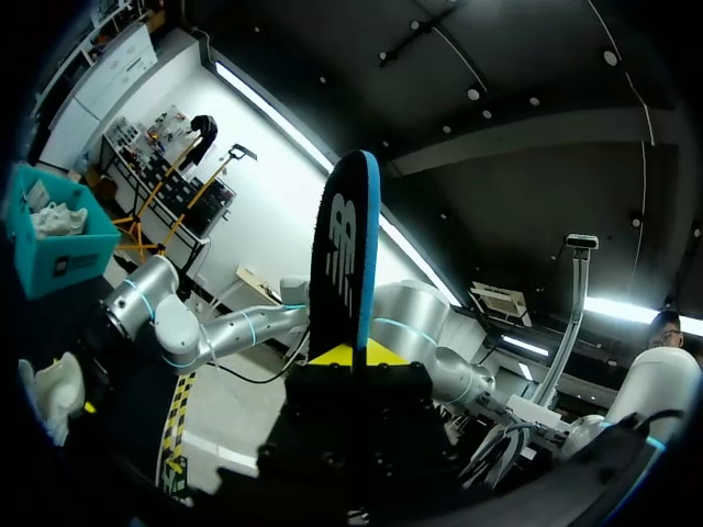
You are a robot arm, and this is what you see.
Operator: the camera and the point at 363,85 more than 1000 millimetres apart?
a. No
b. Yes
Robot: b
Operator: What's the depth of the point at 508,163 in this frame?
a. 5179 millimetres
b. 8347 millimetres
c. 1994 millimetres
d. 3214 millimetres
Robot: c
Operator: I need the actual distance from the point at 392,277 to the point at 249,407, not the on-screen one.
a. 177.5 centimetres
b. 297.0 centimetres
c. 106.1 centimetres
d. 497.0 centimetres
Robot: b
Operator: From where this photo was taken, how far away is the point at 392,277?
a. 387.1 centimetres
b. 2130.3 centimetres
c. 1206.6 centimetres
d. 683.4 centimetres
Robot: a
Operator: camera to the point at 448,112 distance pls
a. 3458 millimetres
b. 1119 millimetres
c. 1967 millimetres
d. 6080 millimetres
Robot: c
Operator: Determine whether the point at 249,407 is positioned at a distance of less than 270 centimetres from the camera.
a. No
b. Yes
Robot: b
